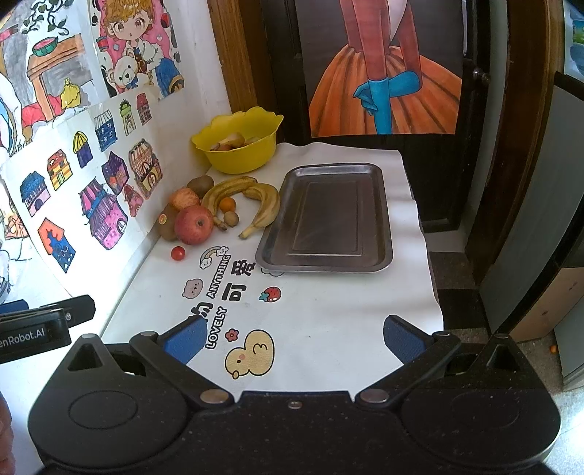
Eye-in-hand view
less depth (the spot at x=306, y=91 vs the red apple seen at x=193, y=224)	red apple seen at x=193, y=224
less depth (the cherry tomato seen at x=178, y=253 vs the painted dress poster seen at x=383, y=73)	cherry tomato
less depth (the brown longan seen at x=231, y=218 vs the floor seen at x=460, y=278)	brown longan
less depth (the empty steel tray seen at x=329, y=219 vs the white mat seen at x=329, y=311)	white mat
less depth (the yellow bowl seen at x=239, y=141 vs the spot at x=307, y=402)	spot at x=307, y=402
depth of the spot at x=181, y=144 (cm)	56.6
